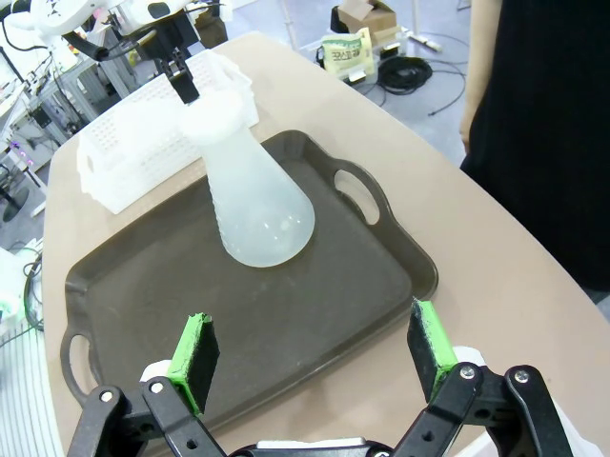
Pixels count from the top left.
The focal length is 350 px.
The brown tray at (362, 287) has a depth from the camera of 334mm.
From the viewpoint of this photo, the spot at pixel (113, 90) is 2342mm away.
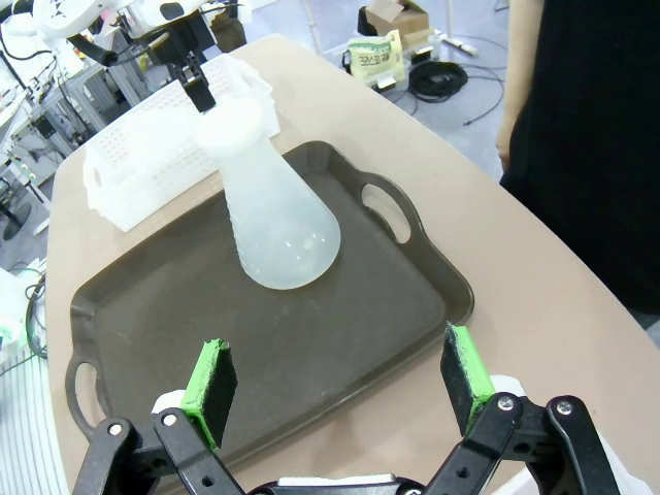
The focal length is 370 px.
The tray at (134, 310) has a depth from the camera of 397mm.
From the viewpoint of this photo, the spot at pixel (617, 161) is 275mm away.
